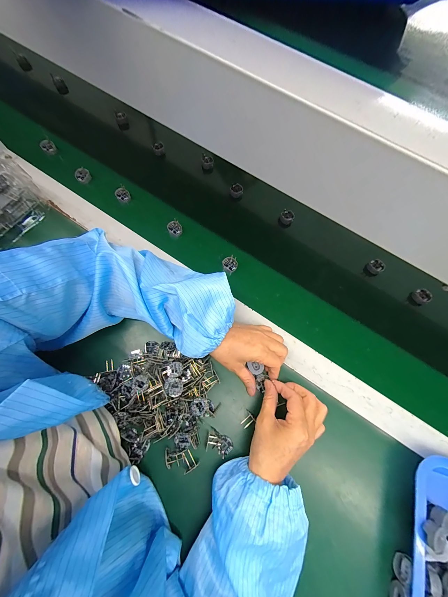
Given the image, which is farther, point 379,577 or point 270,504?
point 379,577

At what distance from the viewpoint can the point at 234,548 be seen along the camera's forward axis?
0.237 metres

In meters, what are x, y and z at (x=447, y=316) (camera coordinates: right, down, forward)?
(0.691, 0.054, 0.696)

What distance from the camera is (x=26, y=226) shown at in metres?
0.425

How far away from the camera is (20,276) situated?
0.237 metres

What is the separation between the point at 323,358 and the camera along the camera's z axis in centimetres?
38.1

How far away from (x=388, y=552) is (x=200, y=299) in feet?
1.411

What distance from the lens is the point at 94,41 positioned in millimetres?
182

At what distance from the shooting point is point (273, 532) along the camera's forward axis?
0.799ft

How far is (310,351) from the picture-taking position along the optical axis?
0.384 m

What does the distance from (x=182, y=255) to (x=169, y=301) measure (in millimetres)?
209

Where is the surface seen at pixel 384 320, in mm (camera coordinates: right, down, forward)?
(555, 75, 779)

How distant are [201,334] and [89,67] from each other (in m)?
0.305

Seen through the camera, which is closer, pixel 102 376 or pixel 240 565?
pixel 240 565

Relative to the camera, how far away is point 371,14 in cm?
18.4

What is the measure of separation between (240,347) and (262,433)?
0.365 feet

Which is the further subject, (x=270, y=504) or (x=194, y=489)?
(x=194, y=489)

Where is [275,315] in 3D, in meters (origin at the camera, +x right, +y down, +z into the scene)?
(0.097, 0.032, 0.423)

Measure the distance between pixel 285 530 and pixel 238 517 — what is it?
5.4 cm

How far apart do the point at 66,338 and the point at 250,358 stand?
10.58 inches

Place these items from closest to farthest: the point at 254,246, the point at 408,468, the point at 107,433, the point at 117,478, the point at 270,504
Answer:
the point at 117,478
the point at 270,504
the point at 107,433
the point at 408,468
the point at 254,246

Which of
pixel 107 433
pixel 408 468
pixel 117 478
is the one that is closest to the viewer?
pixel 117 478

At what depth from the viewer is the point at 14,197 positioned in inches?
15.81
